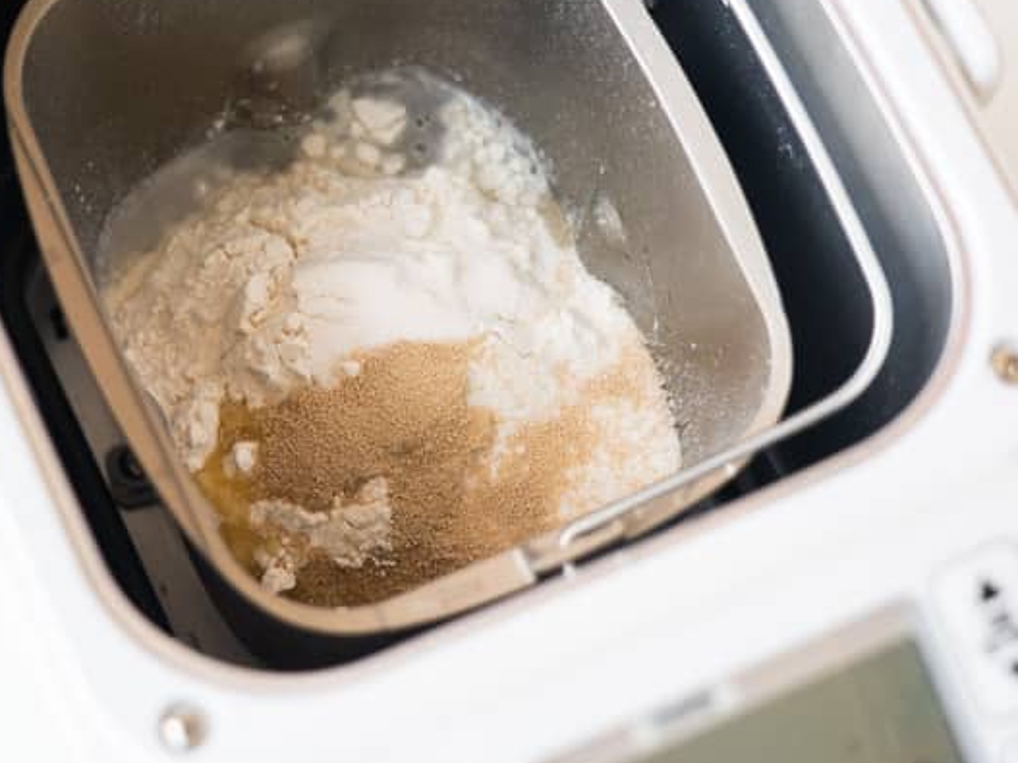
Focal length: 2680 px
Now find how far the metal bread pan at (346, 14) is from the white flour mound at (383, 290). I need it in inches.
about 2.5 in
open gripper how much for the white flour mound at (383, 290) in inches?
about 4.6 in
Distance of the wire handle on pan at (794, 111) from the lens in inches?
about 21.2 in
